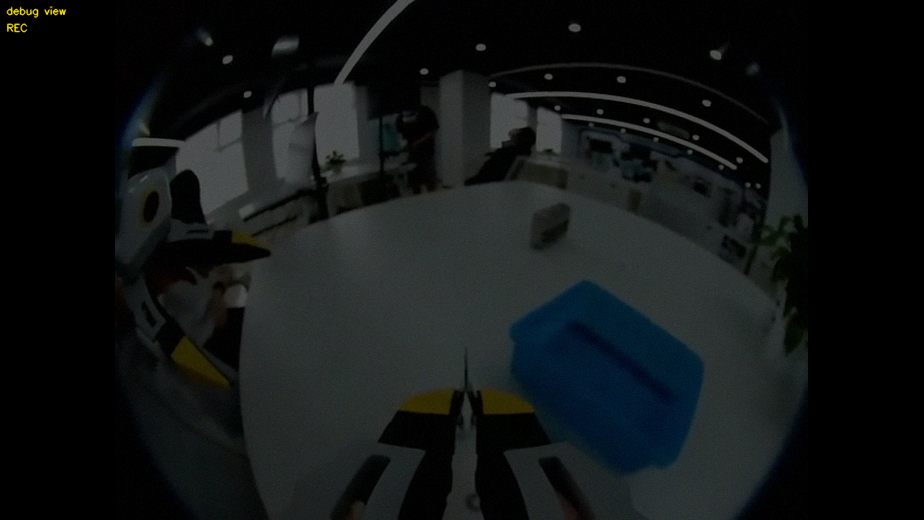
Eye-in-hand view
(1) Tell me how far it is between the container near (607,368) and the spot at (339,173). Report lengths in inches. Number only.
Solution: 108.1
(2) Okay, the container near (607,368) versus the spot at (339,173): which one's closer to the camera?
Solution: container near (607,368)
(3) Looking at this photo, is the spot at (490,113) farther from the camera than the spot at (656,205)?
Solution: yes
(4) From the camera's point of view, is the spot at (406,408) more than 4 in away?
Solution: no
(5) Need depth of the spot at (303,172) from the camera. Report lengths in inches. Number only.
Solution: 21.1
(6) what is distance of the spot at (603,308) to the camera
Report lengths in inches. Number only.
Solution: 8.2
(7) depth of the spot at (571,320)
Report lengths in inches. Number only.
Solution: 9.1
